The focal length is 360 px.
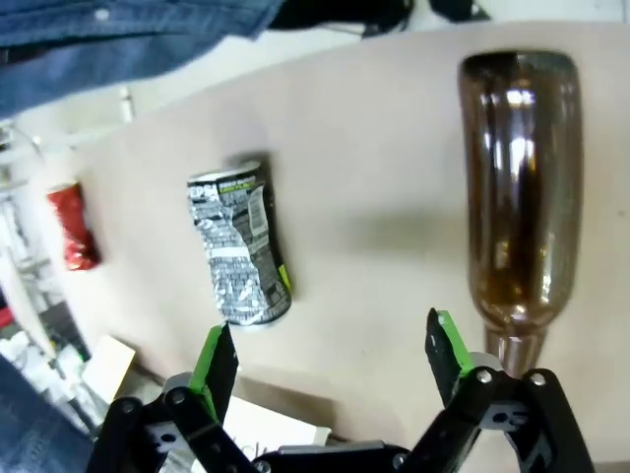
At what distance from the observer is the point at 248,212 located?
223 mm

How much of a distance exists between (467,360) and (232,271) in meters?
0.166

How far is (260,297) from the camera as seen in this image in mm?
236

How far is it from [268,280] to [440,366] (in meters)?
0.142

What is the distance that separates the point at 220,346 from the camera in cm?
12.6

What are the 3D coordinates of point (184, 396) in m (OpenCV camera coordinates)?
(-0.036, 0.044, 0.095)

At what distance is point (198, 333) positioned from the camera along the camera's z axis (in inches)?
14.23

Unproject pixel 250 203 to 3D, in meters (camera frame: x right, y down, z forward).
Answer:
(-0.036, -0.027, 0.223)

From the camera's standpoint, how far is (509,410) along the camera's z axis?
86 millimetres

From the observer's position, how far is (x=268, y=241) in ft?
0.780

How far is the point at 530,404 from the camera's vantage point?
81mm

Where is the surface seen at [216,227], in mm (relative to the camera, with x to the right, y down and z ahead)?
(-58, -12, 222)

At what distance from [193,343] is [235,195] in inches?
9.08

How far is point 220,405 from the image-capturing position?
113mm

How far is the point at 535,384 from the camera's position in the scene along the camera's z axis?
0.083m

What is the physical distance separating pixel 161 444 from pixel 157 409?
13mm

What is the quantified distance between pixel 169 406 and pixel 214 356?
0.028 meters
